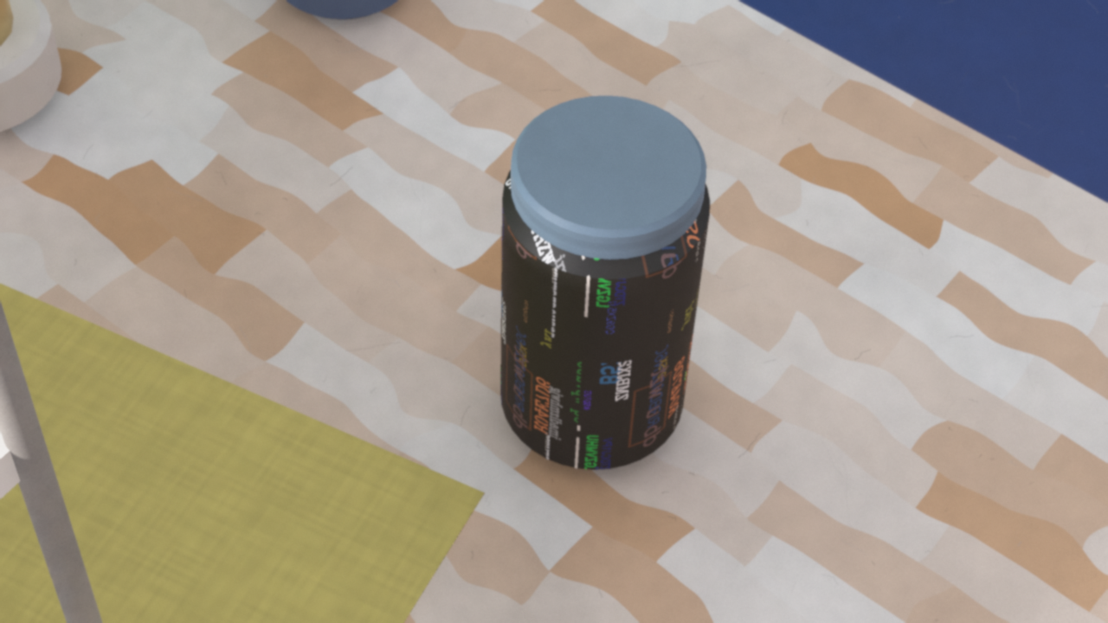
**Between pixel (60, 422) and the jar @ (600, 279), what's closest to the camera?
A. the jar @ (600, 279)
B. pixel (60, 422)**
A

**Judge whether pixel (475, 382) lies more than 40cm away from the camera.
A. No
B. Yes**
B

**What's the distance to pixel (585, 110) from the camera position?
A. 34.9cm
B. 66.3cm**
B

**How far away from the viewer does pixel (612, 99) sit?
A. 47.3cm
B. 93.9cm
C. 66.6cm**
C

